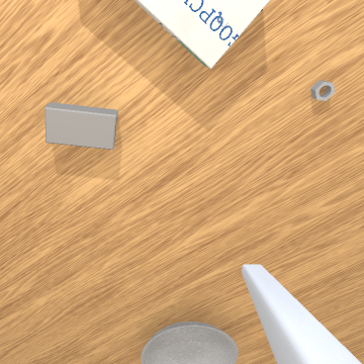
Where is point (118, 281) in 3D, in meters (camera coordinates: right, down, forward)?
(-0.083, 0.129, 0.385)

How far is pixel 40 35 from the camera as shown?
24.5cm

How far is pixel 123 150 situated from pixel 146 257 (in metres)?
0.14

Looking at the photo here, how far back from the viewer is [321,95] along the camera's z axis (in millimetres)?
308

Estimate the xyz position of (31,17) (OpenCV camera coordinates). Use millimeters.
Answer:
(-127, -138, 238)

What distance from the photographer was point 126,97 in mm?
281

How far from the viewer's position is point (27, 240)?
33.8 centimetres

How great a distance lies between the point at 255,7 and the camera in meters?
0.23

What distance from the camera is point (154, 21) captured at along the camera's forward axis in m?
0.26

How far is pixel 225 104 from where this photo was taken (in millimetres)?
299

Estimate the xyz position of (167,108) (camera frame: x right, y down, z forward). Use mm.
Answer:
(-16, -70, 292)

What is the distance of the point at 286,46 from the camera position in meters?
0.28

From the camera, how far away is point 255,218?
14.44 inches
